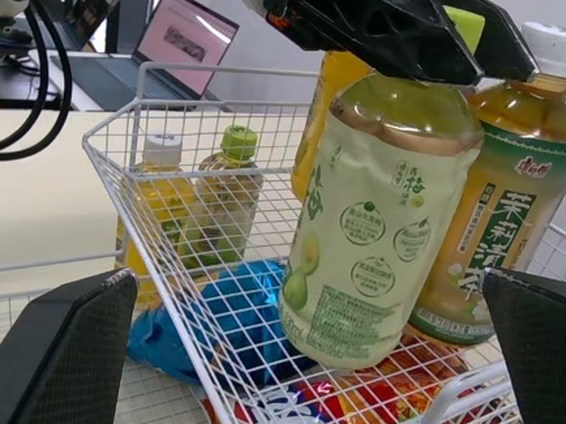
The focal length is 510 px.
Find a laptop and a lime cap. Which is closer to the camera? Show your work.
Laptop: at (183, 33), depth: about 123.3 cm
Lime cap: at (238, 144), depth: about 41.4 cm
Compare the depths: 41.4 < 123.3
Closer to the camera: lime cap
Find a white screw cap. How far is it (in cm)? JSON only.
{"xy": [556, 46], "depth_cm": 19.3}
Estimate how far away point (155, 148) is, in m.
0.36
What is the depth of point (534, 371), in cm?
8.5
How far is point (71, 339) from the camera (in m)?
0.07
